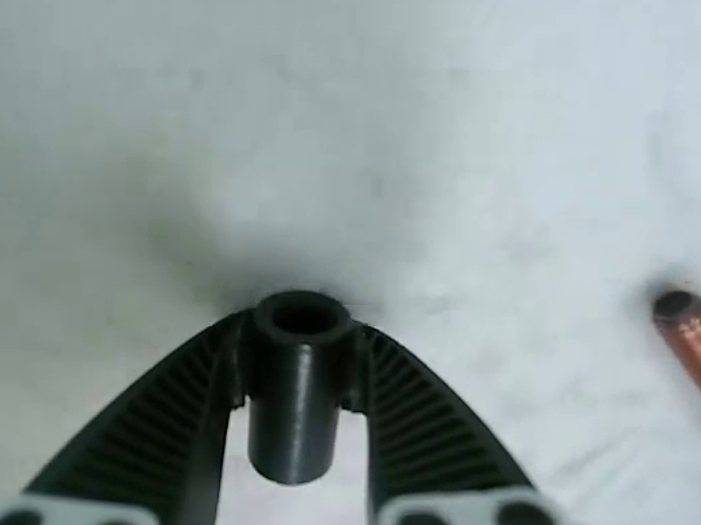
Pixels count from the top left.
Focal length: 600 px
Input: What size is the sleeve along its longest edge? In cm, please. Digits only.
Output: 4.1
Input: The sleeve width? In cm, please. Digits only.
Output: 2.1
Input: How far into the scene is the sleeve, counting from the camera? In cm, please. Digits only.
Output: 11.9
